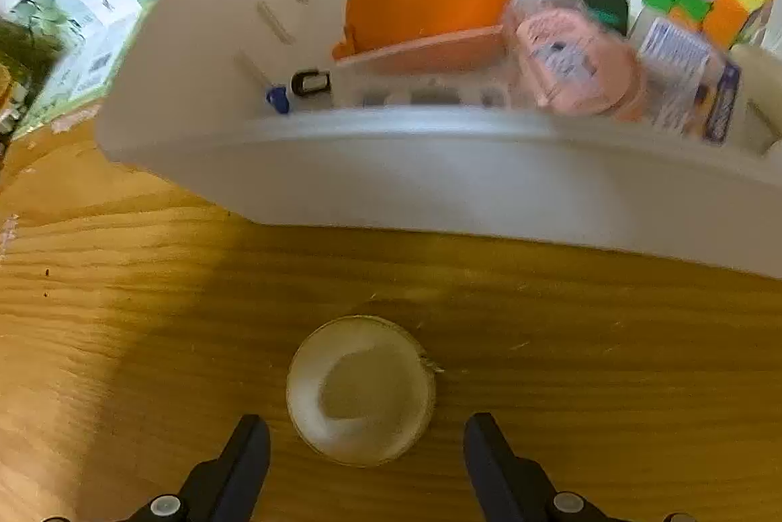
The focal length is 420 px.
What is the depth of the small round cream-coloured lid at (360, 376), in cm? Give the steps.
Actual span ~ 5.2 cm
Endpoints: (360, 315), (360, 467)
Span in pixels = 467 - 315 = 152 px
Distance = focal length * actual span / span in pixels = 420 * 5.2 / 152 = 14.4 cm
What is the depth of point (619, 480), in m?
0.126
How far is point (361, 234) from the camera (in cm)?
16.7
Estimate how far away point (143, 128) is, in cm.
11.8
